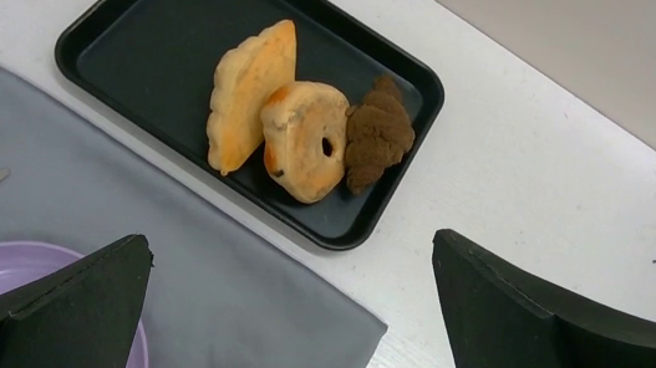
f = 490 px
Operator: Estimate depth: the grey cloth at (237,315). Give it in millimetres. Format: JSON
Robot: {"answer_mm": 414}
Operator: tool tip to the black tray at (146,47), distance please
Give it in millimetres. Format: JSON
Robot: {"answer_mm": 405}
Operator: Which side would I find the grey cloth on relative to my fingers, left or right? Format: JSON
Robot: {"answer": "left"}
